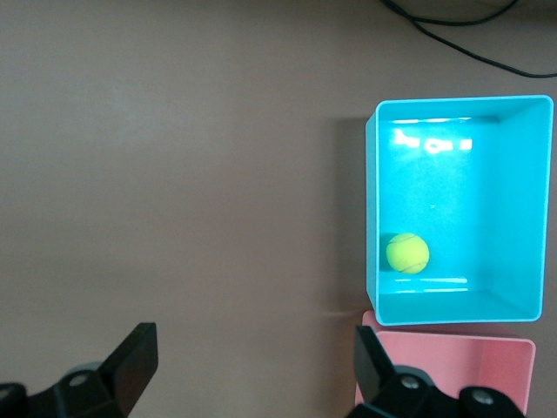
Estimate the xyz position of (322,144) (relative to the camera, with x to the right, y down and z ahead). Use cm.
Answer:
(6.9, -10.8, 55.7)

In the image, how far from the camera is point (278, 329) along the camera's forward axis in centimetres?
59.1

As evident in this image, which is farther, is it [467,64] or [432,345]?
[432,345]

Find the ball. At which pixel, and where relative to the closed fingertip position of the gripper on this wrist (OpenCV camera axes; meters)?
[406, 253], offset (0.209, 0.009, 0.364)

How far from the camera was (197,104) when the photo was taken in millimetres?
553

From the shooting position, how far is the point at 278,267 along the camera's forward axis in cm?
57.9

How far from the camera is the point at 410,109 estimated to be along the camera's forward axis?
488 millimetres

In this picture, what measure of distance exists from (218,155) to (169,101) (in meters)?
0.12

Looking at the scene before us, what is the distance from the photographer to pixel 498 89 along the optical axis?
1.781 ft

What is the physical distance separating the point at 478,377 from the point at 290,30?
26.60 inches

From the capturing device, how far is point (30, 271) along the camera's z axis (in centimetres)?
58.5

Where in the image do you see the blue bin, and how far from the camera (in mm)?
(461, 192), 560 mm

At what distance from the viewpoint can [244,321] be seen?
1.936ft

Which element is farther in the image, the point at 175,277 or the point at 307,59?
the point at 175,277

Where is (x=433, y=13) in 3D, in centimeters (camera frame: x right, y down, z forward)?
(24.4, -31.4, 53.2)

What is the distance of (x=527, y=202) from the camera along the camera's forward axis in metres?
0.49

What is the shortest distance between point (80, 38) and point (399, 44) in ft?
1.70

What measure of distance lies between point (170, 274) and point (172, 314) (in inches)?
2.85
